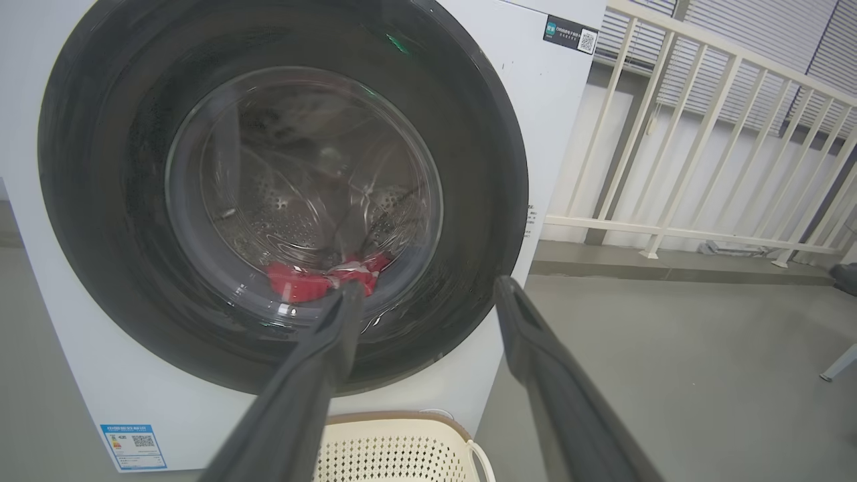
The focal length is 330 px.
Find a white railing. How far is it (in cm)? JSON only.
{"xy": [763, 235], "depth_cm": 165.3}
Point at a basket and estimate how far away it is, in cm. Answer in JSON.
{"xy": [382, 446], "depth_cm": 54.2}
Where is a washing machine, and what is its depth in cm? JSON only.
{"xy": [269, 149], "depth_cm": 38.1}
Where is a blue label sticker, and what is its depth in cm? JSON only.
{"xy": [132, 440], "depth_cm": 45.7}
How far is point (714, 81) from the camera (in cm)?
127.0
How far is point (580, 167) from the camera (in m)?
1.512
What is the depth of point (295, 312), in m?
0.445
